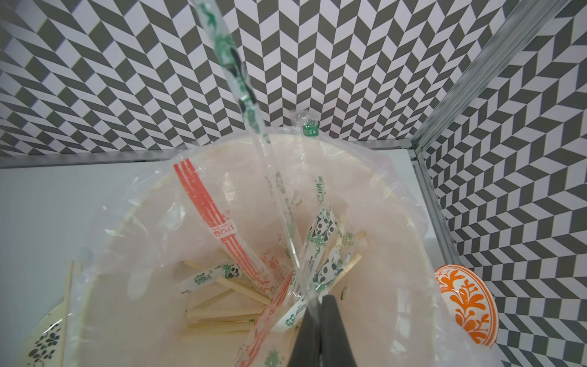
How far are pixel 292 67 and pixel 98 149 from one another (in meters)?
0.403

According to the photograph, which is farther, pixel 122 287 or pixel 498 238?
pixel 498 238

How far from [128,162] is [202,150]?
37.9cm

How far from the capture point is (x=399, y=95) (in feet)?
1.265

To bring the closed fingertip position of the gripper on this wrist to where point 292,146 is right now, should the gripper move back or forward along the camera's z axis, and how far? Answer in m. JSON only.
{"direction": "forward", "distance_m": 0.073}

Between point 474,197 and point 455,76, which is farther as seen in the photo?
point 474,197

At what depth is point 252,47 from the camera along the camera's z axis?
268mm

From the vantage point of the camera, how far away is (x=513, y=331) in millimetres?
361

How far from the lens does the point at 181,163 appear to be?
137 mm

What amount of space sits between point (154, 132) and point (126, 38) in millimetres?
163

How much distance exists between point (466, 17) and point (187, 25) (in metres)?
0.361

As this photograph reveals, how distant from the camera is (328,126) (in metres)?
0.422

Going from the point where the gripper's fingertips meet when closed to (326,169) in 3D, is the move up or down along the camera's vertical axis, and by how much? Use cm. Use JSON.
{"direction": "up", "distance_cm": 6.7}

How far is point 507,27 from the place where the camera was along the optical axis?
29.8 cm

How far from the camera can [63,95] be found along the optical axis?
11.59 inches

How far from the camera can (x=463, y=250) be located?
450mm

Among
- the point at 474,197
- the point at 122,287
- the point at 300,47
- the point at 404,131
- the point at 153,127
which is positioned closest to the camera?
the point at 122,287

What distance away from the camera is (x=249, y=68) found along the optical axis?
0.953ft

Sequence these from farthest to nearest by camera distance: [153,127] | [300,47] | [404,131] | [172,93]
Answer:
[404,131] > [153,127] > [172,93] > [300,47]

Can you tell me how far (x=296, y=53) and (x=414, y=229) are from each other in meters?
0.259

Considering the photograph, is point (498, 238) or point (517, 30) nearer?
point (517, 30)

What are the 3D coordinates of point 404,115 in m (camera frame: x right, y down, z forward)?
(0.207, -0.150, 0.437)

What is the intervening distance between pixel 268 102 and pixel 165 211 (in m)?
0.258

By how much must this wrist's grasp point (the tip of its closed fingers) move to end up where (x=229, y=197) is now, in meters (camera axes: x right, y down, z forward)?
(-0.066, -0.045, 0.077)

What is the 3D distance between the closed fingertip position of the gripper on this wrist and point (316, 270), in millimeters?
60

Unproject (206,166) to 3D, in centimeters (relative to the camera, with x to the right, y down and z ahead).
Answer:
(-7.3, -1.7, 14.9)

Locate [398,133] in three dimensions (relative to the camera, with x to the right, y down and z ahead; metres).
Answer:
(0.219, -0.129, 0.490)
